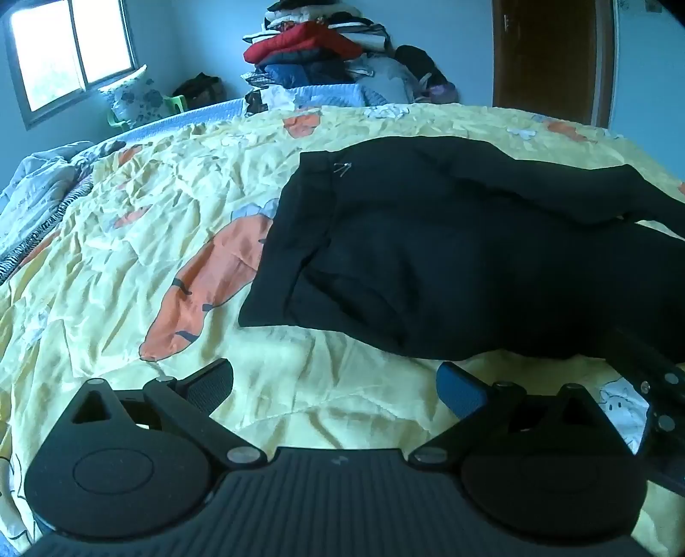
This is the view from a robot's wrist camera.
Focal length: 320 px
What's the camera's distance to the spot at pixel 236,130?
Answer:
65 centimeters
The spot at pixel 552,52 closer than 300 centimeters to the lens? (Y/N)
Answer:
Y
Checking: how far is the spot at pixel 519,361 from my camera right now?
Answer:
18 centimeters
I want to know how far the spot at pixel 288,277 is from the camera.
Answer:
25 centimeters
